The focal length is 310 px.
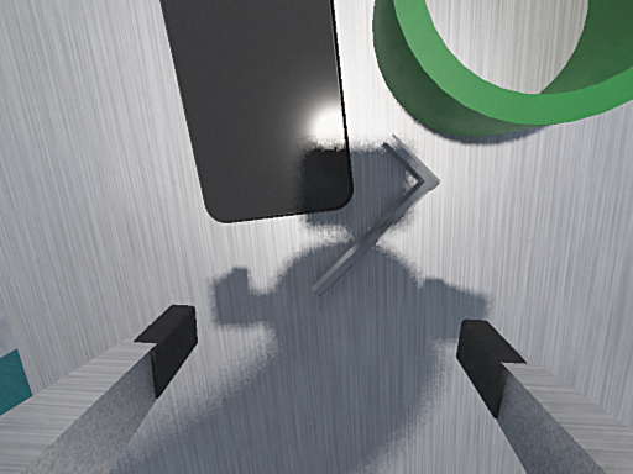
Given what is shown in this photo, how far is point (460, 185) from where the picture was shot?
0.14 meters

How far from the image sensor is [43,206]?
16.2 centimetres

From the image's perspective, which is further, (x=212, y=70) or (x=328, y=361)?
(x=328, y=361)

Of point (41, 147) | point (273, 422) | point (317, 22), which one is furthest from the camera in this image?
point (273, 422)

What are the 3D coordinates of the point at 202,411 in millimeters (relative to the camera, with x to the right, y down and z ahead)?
(-68, 105, 186)

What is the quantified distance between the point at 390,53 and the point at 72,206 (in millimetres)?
168

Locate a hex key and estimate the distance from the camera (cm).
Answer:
(390, 217), 14.3 cm

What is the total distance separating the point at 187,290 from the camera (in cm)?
16.7

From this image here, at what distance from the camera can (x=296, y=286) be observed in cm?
16.2

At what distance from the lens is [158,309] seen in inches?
6.75

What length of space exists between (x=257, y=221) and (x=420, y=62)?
0.321 ft

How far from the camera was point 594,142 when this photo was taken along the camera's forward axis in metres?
0.13

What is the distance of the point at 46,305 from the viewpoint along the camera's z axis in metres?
0.18

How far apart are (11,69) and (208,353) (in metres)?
0.17

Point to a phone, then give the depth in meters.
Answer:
[262,105], 0.134 meters

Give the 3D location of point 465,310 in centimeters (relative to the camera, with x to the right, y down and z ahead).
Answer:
(7.5, 3.7, 15.7)

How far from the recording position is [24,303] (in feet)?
0.58

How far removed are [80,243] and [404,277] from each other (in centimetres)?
17.1

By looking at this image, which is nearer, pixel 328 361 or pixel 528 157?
pixel 528 157
